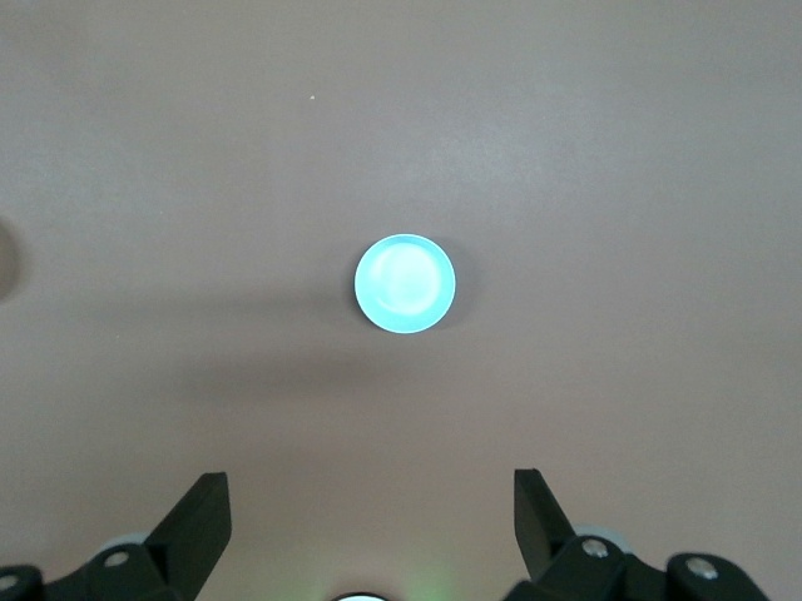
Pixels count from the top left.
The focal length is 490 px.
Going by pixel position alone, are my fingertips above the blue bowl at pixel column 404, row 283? No.
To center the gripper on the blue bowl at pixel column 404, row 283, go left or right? right
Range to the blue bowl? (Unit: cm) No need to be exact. 60 centimeters.
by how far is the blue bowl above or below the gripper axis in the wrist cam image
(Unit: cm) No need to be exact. Go 3 centimeters up.
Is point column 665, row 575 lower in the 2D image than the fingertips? Yes.
